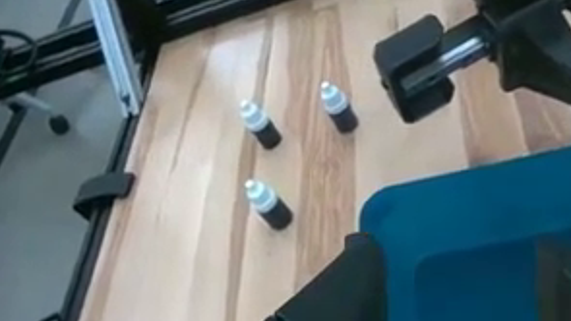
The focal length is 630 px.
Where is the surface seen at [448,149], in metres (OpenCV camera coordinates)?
(0.122, -0.008, 0.457)

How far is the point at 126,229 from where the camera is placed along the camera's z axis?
56.8 cm

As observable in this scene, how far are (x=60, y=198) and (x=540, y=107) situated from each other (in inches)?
76.06

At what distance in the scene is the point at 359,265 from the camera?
3.61 inches

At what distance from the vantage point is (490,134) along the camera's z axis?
446 mm

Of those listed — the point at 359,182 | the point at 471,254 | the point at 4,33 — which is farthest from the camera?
the point at 4,33

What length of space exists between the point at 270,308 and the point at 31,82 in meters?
0.506

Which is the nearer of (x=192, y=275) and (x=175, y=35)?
(x=192, y=275)

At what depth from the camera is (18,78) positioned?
2.649 feet

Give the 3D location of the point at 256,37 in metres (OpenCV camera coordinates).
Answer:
(-0.027, -0.128, 0.668)

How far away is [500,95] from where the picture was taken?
46.5 centimetres

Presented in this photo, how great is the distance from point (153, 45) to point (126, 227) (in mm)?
251

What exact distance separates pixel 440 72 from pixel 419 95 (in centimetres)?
1.6

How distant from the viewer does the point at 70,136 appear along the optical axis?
7.743 ft

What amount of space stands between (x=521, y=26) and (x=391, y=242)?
0.171 m

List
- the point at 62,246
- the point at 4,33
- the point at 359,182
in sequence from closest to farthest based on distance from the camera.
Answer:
the point at 359,182, the point at 4,33, the point at 62,246

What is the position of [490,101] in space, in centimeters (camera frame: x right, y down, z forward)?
(15.9, -4.6, 46.6)

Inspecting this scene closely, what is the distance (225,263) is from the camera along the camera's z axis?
48.9cm

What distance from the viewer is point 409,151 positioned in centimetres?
47.3

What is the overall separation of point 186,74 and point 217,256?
25.0cm

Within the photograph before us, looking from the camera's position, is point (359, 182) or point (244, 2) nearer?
point (359, 182)

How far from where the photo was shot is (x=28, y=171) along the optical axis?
2.340 metres

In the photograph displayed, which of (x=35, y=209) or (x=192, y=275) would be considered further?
(x=35, y=209)
